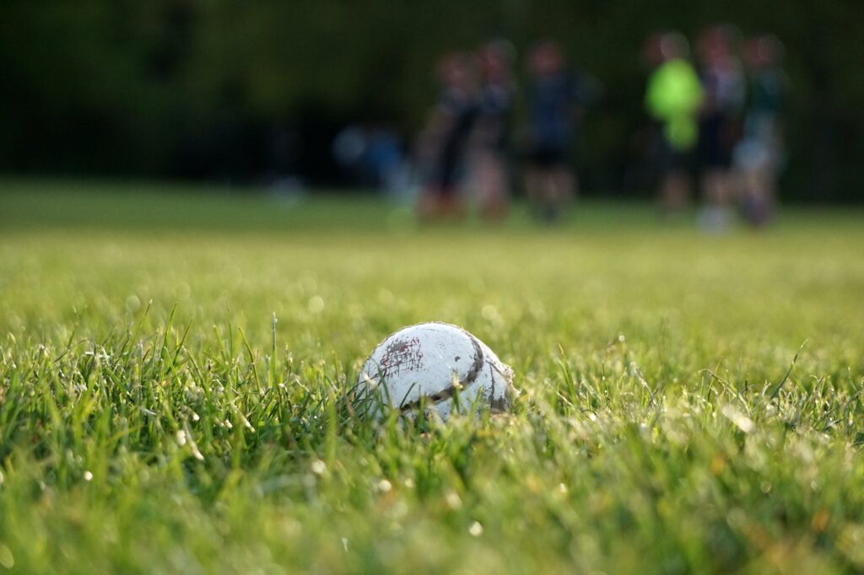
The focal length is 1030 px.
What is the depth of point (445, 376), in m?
2.283
